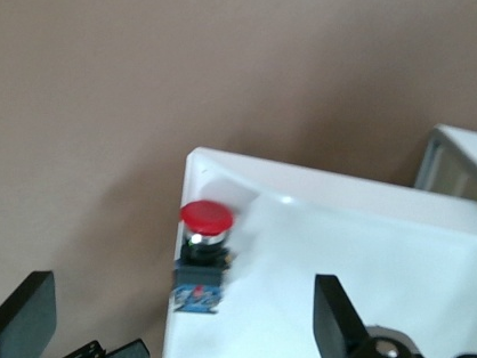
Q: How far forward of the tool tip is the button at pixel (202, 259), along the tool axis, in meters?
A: 0.148 meters
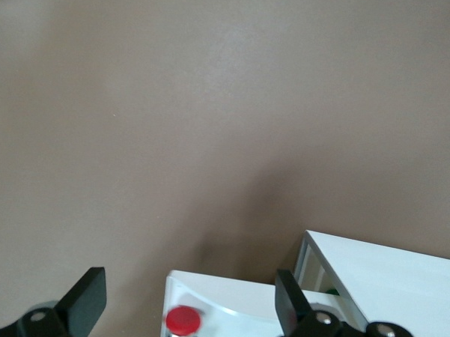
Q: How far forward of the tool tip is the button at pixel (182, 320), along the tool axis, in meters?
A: 0.123 meters
